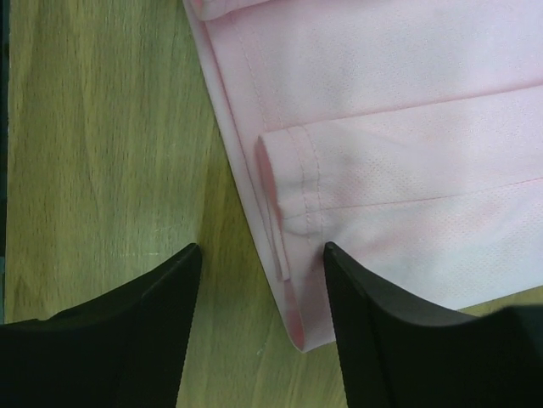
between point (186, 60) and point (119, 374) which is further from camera point (186, 60)
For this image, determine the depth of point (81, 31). 13.3 cm
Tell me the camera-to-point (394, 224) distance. 14.2 cm
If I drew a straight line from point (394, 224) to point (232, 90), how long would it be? 8.9 cm
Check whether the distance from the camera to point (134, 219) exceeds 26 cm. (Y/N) N
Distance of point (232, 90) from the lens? 13.8 cm
